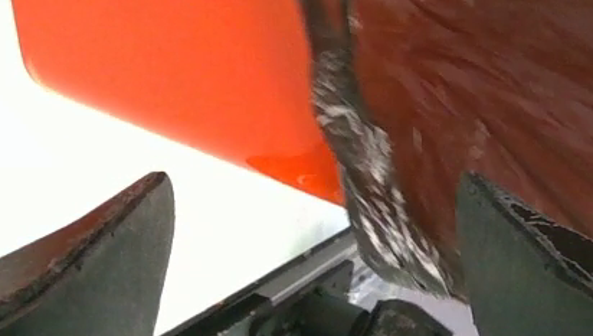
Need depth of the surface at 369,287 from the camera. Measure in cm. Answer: 82.2 centimeters
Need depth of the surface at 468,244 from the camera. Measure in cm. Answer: 13.5 centimeters
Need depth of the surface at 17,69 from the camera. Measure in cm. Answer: 31.8 centimeters
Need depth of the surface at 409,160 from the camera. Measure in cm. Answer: 18.2 centimeters
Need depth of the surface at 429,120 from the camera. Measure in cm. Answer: 17.6 centimeters
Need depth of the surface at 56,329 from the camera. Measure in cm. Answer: 8.6 centimeters
